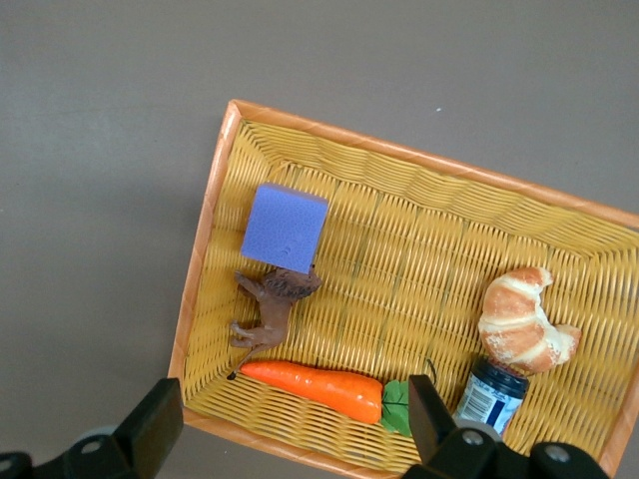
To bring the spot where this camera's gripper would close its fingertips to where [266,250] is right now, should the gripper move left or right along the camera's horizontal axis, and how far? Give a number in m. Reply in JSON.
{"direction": "left", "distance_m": 0.035}

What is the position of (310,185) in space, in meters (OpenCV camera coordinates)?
(-0.011, -0.054, 0.372)

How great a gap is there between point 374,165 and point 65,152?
1.029 ft

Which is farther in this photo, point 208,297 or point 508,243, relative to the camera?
point 508,243

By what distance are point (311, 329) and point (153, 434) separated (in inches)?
10.69

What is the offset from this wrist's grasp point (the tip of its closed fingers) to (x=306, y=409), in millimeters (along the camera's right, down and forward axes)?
(-4, 104, 209)

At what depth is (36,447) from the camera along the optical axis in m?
0.417

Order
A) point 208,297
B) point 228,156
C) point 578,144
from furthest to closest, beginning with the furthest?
point 578,144, point 208,297, point 228,156

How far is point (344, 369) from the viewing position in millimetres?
390

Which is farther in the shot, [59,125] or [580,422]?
[59,125]

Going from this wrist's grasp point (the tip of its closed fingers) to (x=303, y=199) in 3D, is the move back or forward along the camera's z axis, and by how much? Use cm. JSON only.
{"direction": "forward", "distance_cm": 14.6}

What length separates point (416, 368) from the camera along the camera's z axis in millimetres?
388

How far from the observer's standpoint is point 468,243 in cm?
37.2

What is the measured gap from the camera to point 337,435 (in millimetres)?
359

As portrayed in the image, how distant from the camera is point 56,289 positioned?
1.320 ft

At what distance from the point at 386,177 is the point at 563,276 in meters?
0.199

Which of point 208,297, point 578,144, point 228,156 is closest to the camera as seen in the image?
point 228,156

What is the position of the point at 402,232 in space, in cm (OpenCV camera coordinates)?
(7.9, -0.9, 37.5)

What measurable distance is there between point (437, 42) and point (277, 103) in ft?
0.538

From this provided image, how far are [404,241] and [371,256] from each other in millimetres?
35

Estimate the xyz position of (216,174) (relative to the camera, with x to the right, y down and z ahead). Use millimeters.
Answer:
(-85, -54, 312)

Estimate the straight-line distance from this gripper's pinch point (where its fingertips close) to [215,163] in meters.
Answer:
0.205

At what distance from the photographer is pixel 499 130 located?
0.368 metres

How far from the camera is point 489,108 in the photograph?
0.367 m

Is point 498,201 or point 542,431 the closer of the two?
point 498,201

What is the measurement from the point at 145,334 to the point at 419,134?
34.5cm

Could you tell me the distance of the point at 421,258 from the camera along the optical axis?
1.239ft
